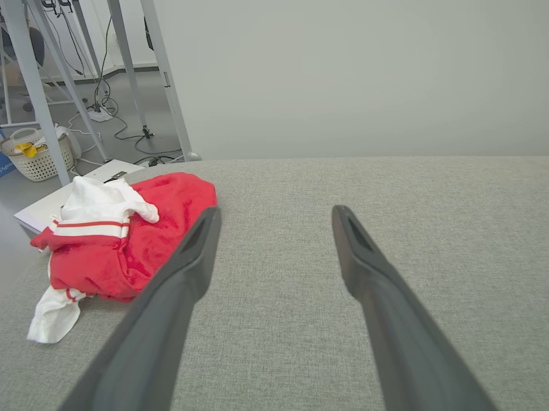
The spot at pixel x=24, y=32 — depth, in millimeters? That's 684mm.
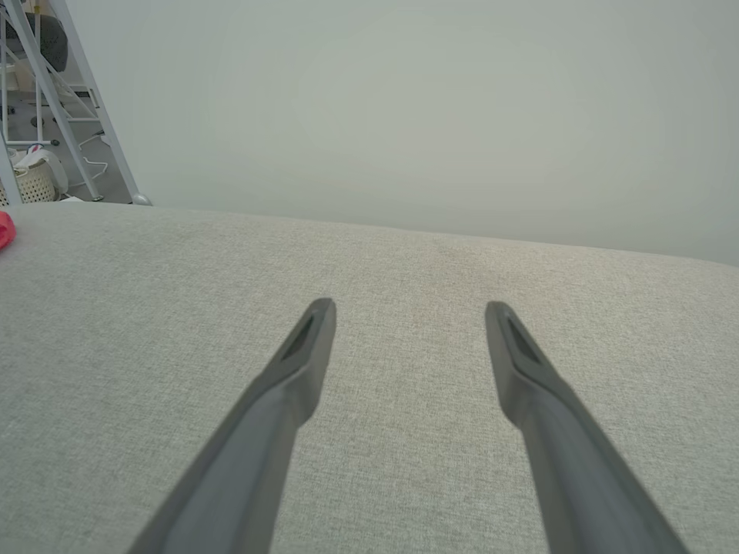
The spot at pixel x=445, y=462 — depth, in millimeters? That's 210mm.
